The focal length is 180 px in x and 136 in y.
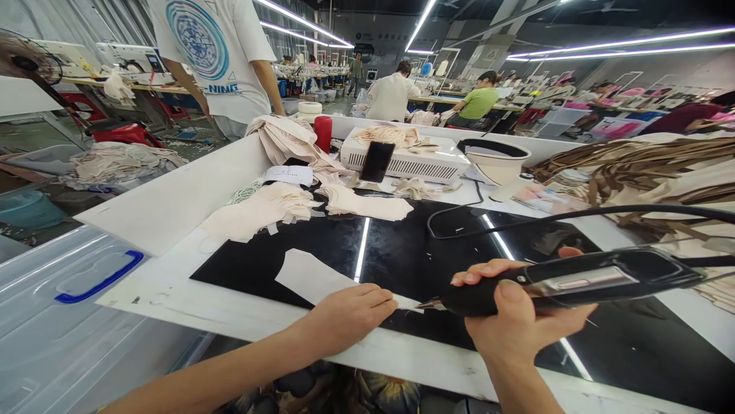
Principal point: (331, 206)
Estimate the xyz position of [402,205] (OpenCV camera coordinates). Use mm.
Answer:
(192, -5, 482)

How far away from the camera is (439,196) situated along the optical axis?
1.793ft

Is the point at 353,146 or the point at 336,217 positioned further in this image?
the point at 353,146

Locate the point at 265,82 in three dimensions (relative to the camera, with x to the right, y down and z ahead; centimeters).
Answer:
(-31.4, -77.8, 83.7)

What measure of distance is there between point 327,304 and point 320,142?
2.112 ft

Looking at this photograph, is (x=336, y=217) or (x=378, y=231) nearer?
(x=378, y=231)

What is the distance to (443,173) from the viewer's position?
57.9cm

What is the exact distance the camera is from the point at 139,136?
1.505 metres

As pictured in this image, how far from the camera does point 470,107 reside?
82.89 inches

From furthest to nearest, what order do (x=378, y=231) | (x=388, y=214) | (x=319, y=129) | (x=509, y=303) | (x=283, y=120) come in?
(x=319, y=129)
(x=283, y=120)
(x=388, y=214)
(x=378, y=231)
(x=509, y=303)

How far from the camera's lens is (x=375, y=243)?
37.7 centimetres

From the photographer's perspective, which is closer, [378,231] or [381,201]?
[378,231]

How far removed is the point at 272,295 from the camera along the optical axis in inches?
10.96

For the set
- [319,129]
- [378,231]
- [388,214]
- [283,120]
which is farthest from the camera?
[319,129]

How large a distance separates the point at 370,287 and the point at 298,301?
11.5 centimetres

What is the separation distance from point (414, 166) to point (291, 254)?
1.642 ft

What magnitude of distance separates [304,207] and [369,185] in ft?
0.815

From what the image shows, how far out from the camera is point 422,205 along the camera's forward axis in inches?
19.72

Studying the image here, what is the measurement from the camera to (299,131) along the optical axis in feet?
1.787

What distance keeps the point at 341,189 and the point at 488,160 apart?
0.508m

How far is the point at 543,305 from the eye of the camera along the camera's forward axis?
0.529ft

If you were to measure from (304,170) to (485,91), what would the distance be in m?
2.793

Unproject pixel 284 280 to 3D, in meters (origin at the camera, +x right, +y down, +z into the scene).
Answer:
(-0.079, 0.164, 0.298)
